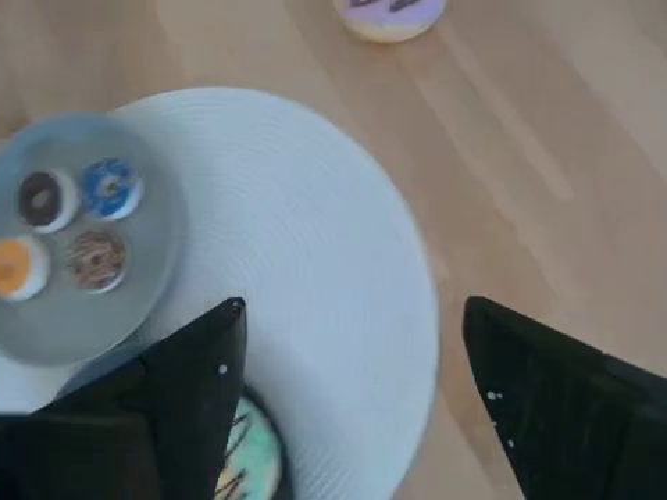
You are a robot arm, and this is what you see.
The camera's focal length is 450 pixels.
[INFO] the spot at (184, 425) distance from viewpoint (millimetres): 70
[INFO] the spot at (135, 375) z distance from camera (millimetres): 67
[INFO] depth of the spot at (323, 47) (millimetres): 346
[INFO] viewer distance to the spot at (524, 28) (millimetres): 320
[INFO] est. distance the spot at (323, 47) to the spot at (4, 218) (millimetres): 296
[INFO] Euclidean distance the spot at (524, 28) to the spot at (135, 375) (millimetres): 349
